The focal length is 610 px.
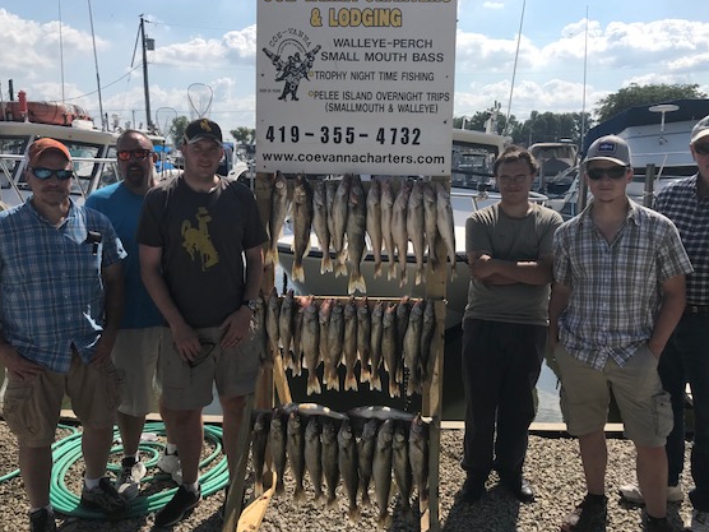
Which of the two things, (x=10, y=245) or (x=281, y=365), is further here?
(x=281, y=365)

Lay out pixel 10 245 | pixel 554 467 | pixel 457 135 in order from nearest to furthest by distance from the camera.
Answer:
pixel 10 245 → pixel 554 467 → pixel 457 135

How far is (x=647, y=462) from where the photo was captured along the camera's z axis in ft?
10.3

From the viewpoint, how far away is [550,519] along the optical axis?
358 cm

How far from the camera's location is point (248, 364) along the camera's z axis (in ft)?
11.2

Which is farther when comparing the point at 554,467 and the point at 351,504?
the point at 554,467

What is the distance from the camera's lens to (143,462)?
4.27 meters

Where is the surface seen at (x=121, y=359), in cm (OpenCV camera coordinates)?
(-142, 57, 374)

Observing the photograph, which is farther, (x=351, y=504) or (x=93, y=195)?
(x=93, y=195)

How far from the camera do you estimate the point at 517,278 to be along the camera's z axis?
134 inches

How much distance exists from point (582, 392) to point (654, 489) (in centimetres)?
61

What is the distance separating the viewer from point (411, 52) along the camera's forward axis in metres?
3.09

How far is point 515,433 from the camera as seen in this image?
12.3 ft

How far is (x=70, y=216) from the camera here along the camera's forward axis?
3185 mm

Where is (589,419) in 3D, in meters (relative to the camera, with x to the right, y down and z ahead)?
(1.27, 0.82, 3.27)

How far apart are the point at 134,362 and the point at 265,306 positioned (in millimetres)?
1151

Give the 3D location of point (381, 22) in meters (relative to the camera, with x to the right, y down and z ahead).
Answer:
(0.14, -1.21, 3.06)

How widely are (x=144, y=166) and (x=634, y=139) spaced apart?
14609 mm

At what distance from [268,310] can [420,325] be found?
0.77 meters

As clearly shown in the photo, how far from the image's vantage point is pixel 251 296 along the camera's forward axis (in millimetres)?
3298

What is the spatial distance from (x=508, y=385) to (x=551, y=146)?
2245 centimetres

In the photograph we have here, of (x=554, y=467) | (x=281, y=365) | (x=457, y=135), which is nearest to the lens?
(x=281, y=365)

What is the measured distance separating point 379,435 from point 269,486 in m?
1.08
